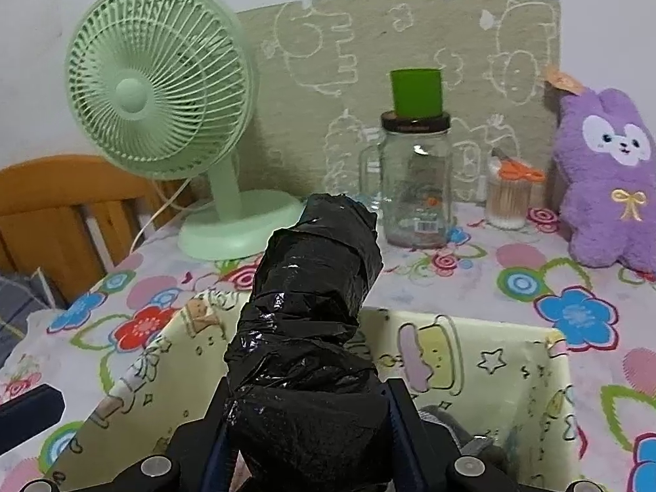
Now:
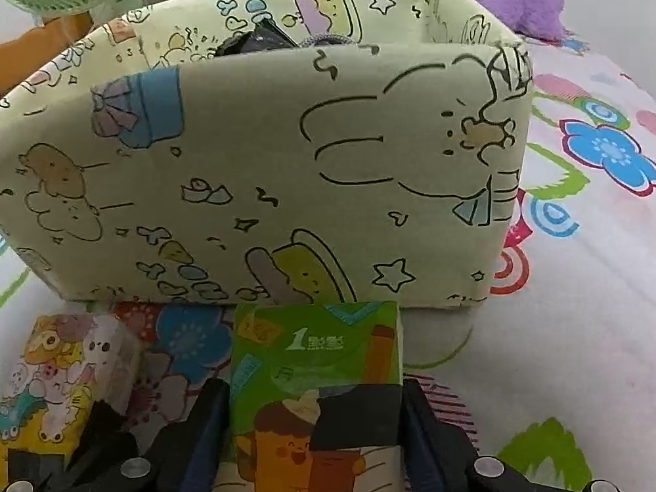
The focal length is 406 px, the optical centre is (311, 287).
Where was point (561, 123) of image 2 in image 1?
[635, 444]
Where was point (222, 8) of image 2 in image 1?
hidden
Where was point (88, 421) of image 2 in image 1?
moved
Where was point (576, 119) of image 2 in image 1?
[653, 431]
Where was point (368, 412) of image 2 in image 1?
moved
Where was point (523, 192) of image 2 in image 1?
out of view
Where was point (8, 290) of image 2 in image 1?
out of view
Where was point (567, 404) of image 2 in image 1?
out of view
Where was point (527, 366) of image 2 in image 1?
out of view
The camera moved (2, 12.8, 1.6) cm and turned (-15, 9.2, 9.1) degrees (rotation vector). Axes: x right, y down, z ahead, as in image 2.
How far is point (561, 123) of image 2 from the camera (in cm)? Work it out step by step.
Match in image 1: (635, 444)
Lens distortion: too large to triangulate
Depth by eye ≈ 22.4 cm
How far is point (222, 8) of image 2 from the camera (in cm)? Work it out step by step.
Match in image 1: hidden, so can't triangulate
Depth by eye ≈ 18.6 cm
